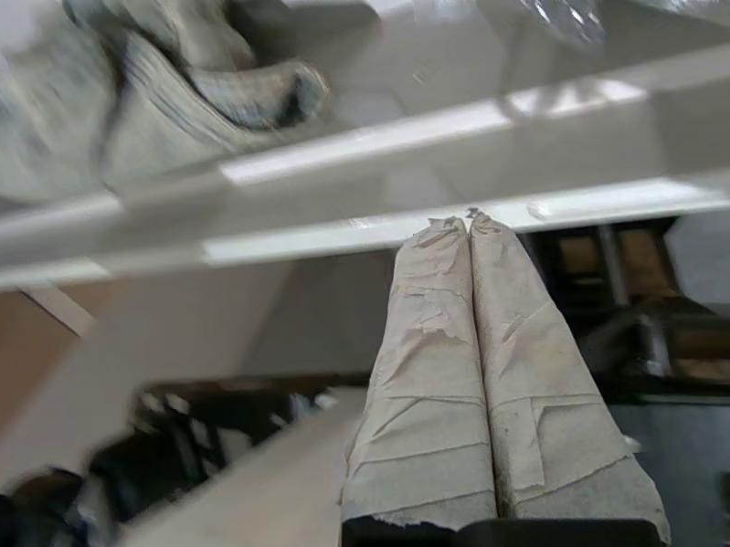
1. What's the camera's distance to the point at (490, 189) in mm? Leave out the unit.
281
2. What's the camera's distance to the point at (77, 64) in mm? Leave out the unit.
420
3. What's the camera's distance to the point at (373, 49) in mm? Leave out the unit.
397
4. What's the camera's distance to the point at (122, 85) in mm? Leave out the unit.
422
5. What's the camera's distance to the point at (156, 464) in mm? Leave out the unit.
582
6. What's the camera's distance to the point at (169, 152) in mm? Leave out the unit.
400
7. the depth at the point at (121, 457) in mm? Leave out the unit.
563
